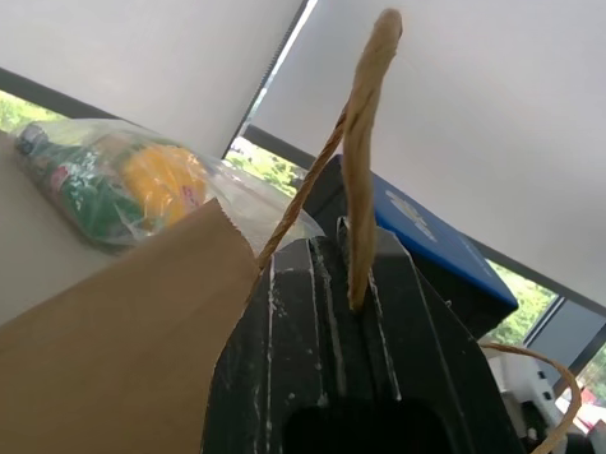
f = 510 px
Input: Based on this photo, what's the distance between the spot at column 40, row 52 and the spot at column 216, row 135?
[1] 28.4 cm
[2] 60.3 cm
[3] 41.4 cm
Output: 1
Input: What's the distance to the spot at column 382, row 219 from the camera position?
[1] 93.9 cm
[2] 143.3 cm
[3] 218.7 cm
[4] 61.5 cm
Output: 4
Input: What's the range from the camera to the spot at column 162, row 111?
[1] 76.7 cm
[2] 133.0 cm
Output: 1
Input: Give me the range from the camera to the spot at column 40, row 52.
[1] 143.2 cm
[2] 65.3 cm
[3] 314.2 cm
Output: 2
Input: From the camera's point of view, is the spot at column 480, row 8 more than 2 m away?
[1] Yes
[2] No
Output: 2
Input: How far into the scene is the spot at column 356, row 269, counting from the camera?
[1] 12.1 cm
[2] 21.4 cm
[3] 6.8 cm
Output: 3
